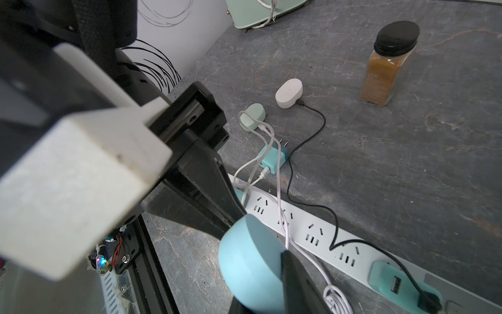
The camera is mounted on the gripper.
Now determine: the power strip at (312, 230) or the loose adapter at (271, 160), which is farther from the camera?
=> Probably the loose adapter.
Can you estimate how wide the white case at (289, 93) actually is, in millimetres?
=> 49 millimetres or so.
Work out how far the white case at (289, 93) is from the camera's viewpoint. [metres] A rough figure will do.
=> The depth is 0.39 metres.
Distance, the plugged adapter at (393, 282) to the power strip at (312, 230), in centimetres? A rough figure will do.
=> Estimated: 10 centimetres.
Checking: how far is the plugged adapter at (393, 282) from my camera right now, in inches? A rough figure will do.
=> It's roughly 8 inches from the lens.
